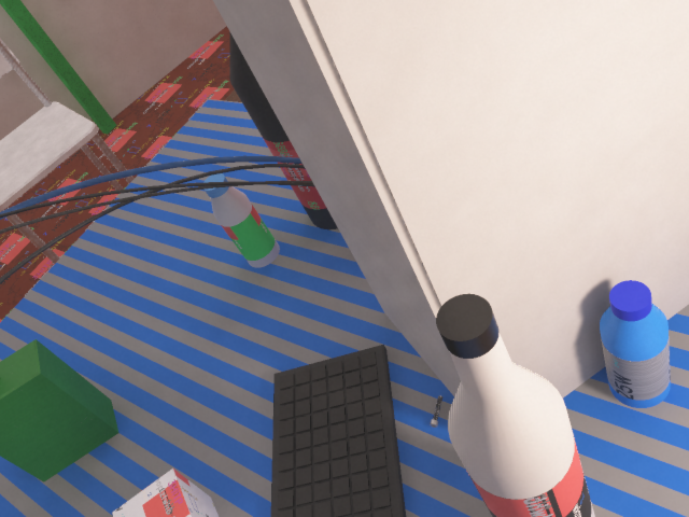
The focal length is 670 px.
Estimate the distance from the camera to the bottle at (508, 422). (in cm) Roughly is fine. 39 cm
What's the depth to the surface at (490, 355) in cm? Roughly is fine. 35 cm
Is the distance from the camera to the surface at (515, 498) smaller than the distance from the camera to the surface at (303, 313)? Yes
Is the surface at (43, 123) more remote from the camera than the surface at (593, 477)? Yes
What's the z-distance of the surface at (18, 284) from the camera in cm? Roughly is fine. 266 cm
